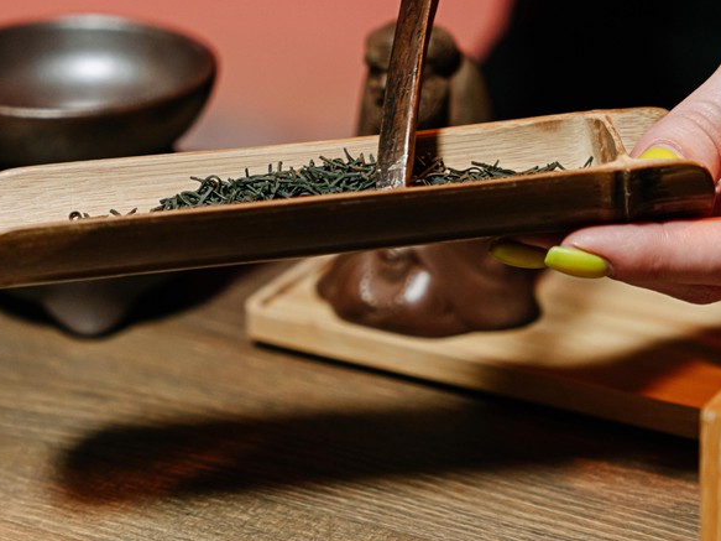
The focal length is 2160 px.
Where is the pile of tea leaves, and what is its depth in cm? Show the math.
Position in the image: (323, 178)
Edge pixels: (69, 214), (590, 161)
Size in the image = sqrt((590 - 69)^2 + (214 - 161)^2) = 524 px
Real size: about 12.5 cm
Depth = focal length * real size / size in the image = 2160 * 12.5 / 524 = 51.5 cm
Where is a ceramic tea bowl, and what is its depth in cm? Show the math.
Position in the image: (69, 119)
Edge pixels: (66, 327), (74, 15)
Size in the image = sqrt((74 - 66)^2 + (327 - 15)^2) = 312 px
Real size: about 9.2 cm
Depth = focal length * real size / size in the image = 2160 * 9.2 / 312 = 63.7 cm
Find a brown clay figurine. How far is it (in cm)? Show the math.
Position in the image: (428, 268)
Edge pixels: (430, 34), (430, 337)
Size in the image = 337 - 34 = 303 px
Real size: about 8.3 cm
Depth = focal length * real size / size in the image = 2160 * 8.3 / 303 = 59.2 cm
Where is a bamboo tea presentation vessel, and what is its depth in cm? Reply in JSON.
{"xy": [324, 220], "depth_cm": 47.9}
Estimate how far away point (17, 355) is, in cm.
60.6
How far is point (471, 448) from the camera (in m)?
0.556
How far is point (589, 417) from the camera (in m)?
0.568
